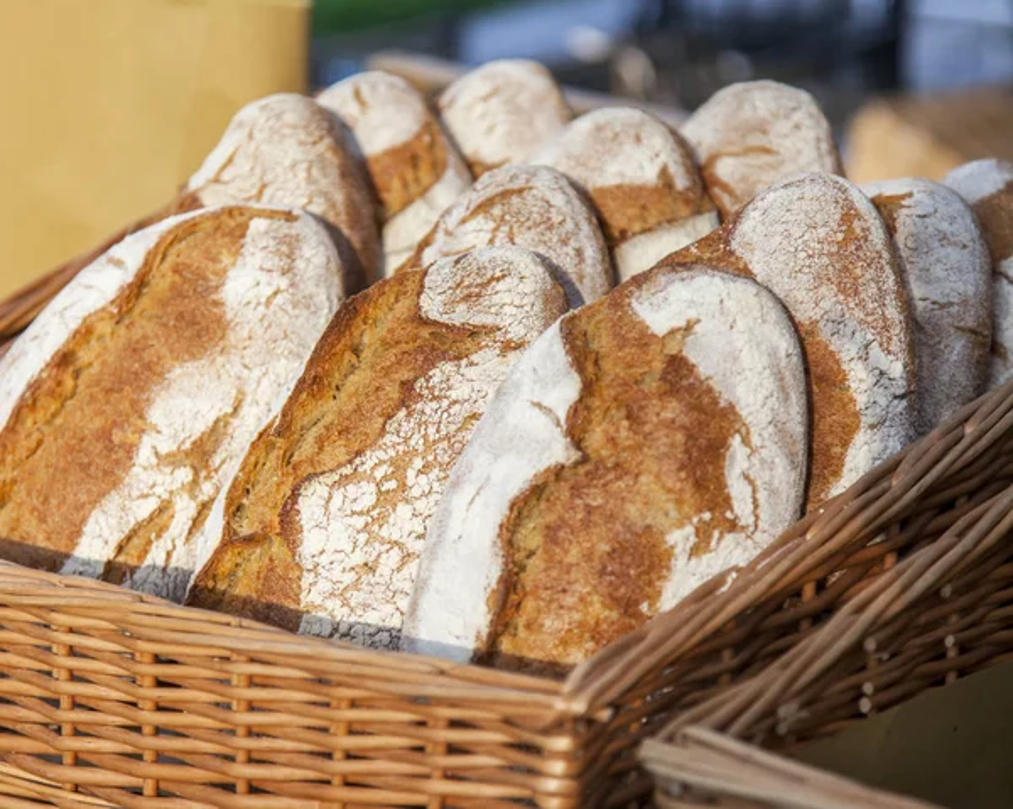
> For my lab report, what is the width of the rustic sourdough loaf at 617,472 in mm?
140 mm
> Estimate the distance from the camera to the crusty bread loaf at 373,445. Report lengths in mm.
956 mm
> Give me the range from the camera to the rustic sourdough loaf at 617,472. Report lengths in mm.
870 mm
